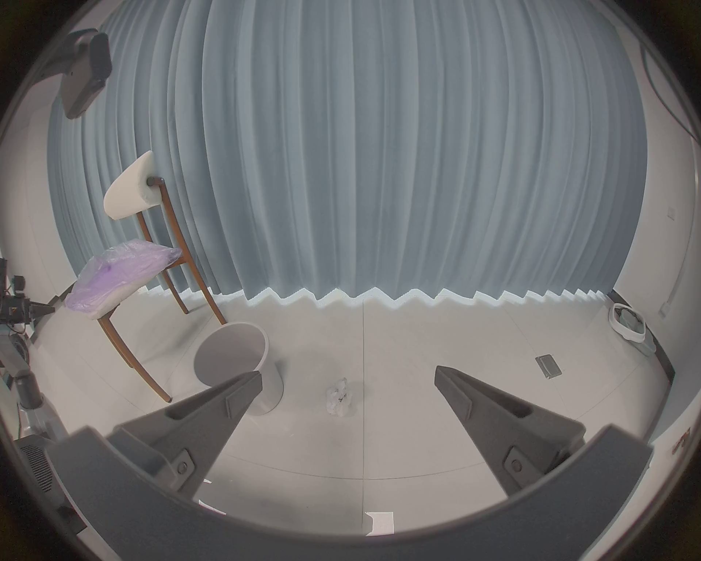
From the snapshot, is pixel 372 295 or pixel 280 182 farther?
pixel 372 295

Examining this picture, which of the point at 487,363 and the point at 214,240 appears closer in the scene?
the point at 487,363

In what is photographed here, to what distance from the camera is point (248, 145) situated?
607 millimetres

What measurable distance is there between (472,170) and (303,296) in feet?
3.244

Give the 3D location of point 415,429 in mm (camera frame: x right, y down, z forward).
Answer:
(196, 434, 456)

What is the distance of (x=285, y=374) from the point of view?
2.061 feet

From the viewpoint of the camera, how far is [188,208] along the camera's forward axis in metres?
0.696

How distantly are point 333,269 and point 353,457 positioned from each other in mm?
764

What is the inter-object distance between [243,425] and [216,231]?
0.846m

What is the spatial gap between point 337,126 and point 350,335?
0.824 m

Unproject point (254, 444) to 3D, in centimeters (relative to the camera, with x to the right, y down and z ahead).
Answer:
(-28.1, 47.8, 41.5)

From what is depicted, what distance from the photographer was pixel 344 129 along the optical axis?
558 millimetres

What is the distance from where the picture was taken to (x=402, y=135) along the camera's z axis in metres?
0.560

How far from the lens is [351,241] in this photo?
77.6 cm

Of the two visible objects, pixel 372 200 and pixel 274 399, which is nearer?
pixel 274 399

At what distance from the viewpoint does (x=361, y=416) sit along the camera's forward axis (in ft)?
1.646

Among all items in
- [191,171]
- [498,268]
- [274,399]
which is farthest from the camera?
[498,268]

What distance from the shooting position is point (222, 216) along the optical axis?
2.318 feet

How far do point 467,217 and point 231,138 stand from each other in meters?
1.067

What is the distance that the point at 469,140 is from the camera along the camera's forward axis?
524 millimetres

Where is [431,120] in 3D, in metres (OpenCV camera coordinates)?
(0.295, -0.578, 0.507)

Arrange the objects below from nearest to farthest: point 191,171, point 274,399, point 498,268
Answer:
1. point 274,399
2. point 191,171
3. point 498,268

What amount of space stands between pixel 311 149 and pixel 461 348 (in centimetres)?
97.4
